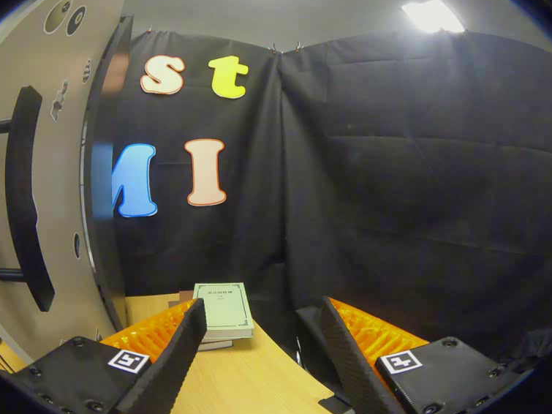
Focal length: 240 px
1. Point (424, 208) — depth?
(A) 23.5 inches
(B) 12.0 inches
A
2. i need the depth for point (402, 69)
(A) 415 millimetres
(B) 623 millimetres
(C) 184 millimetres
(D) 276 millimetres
B
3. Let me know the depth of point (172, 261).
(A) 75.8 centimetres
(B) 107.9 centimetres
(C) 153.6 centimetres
A
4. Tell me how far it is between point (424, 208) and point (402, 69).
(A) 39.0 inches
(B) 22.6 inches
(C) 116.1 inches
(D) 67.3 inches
B
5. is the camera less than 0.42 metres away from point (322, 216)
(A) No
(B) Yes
A
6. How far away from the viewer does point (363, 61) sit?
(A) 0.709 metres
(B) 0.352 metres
A
